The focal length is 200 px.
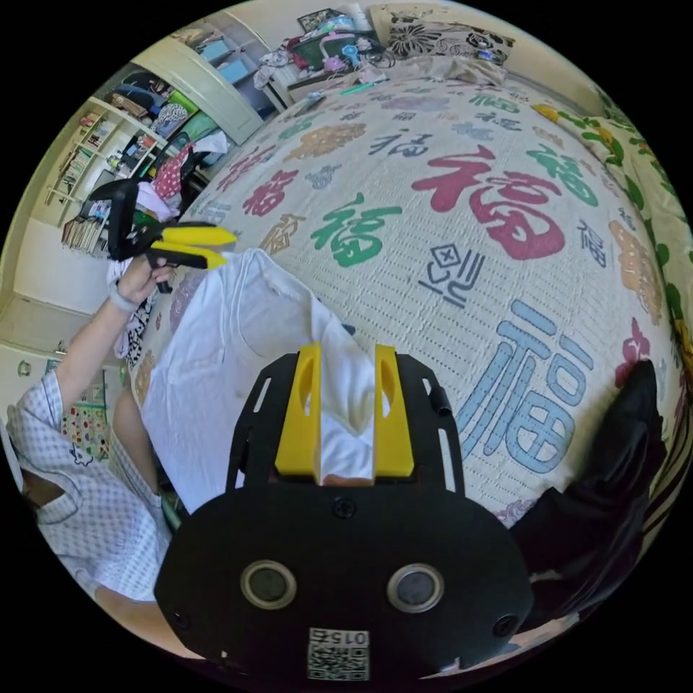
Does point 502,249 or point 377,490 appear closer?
point 377,490

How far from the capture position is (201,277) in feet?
1.086

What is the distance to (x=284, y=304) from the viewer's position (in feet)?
0.766

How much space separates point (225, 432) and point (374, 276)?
10.98 inches

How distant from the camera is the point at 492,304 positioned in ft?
0.508

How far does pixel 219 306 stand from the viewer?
287 millimetres

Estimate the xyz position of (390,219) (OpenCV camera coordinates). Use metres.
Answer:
(0.055, -0.151, 0.202)

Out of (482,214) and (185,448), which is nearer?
(482,214)

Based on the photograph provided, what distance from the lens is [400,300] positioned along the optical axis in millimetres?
186

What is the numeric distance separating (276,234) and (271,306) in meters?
0.120

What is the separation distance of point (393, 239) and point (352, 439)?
0.211m

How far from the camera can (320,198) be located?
24.8 cm

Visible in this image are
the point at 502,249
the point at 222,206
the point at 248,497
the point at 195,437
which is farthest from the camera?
the point at 222,206

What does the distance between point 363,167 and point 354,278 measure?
20.1 centimetres

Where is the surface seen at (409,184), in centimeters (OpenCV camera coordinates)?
(8.5, -21.3, 20.0)

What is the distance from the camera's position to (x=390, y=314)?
0.617 ft

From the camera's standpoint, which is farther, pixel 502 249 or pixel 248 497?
pixel 502 249

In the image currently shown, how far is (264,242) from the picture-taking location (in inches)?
10.76

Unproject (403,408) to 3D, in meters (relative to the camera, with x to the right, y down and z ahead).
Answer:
(0.025, 0.023, 0.078)

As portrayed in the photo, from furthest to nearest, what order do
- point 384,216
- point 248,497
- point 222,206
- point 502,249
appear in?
1. point 222,206
2. point 384,216
3. point 502,249
4. point 248,497

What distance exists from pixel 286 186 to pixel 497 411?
0.447 metres

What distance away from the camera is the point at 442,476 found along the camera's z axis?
0.055 metres

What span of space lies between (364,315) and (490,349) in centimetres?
12.3
